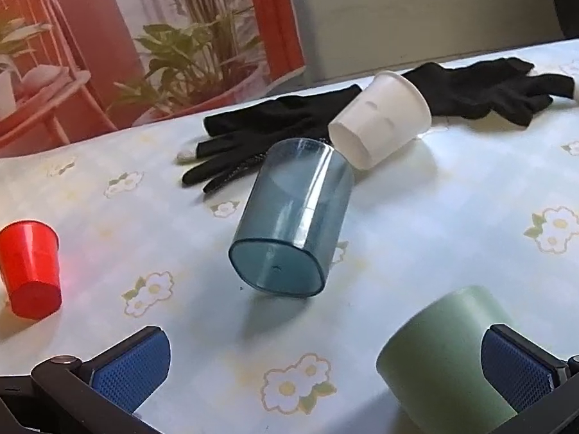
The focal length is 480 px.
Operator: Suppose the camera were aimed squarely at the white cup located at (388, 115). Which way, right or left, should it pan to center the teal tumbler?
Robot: Left
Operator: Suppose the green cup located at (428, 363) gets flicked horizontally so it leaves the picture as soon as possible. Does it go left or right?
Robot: Right
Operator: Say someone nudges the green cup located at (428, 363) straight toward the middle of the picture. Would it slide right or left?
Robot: Left
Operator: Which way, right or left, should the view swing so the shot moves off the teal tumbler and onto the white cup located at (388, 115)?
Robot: Right
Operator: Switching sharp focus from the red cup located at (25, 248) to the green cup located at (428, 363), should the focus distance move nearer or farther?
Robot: Nearer
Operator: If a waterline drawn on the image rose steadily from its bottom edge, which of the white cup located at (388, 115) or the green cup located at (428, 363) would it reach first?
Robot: The green cup
